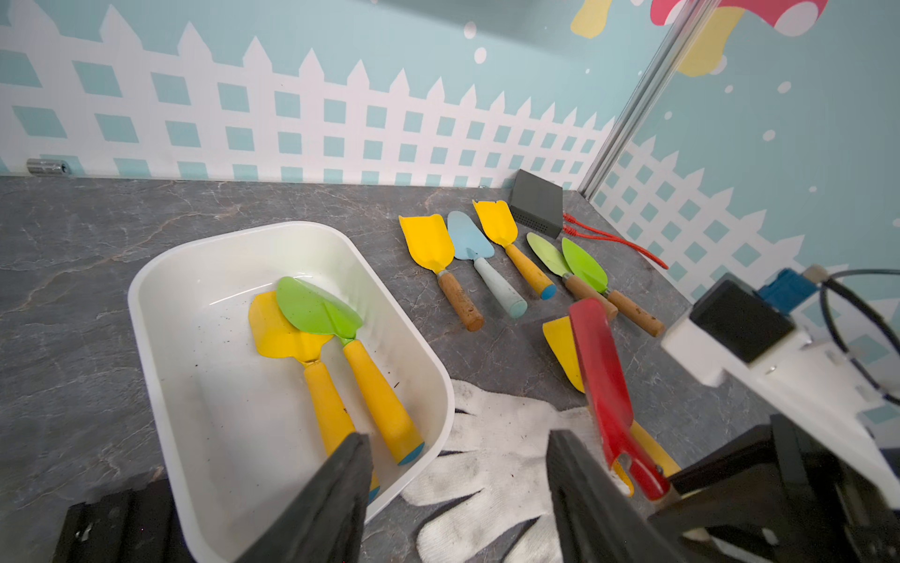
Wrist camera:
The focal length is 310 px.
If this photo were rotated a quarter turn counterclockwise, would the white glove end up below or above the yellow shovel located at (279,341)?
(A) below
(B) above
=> B
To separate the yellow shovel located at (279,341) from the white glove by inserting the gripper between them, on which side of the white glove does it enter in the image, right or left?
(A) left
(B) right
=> A
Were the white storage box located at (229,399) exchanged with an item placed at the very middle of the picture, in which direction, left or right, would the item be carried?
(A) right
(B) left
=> B
